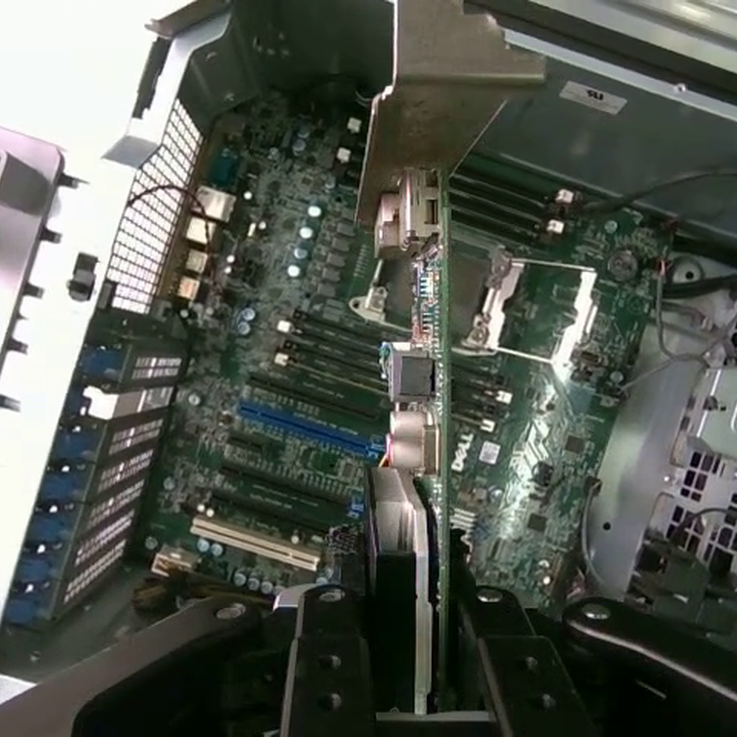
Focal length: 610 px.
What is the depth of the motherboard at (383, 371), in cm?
40.8
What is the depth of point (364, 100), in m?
0.38
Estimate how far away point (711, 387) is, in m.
0.33
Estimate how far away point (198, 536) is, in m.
0.40
